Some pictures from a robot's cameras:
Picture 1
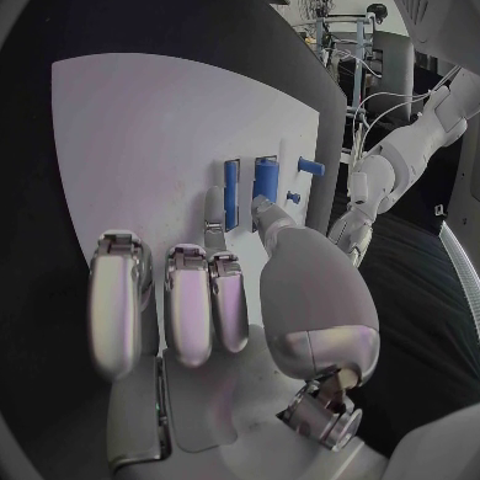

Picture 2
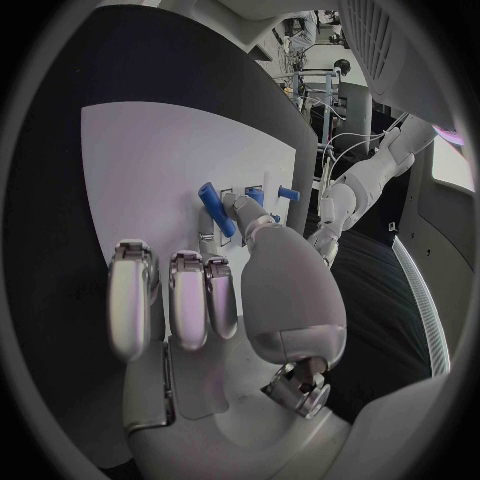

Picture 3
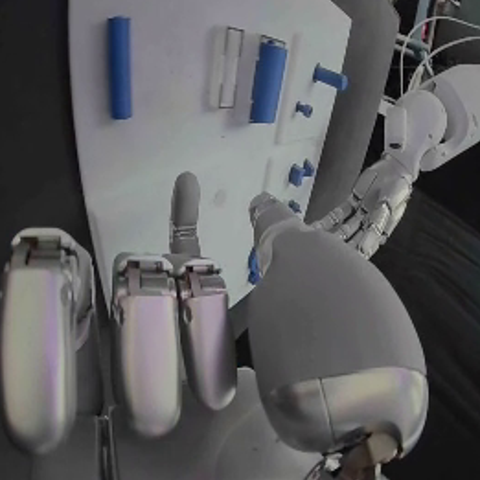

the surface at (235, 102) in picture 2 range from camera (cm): 13.7
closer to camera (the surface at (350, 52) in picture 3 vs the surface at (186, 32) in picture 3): surface at (186, 32) in picture 3
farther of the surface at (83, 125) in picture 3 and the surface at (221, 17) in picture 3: surface at (221, 17) in picture 3
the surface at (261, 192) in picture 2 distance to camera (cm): 17.2
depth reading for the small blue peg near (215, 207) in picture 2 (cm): 12.9
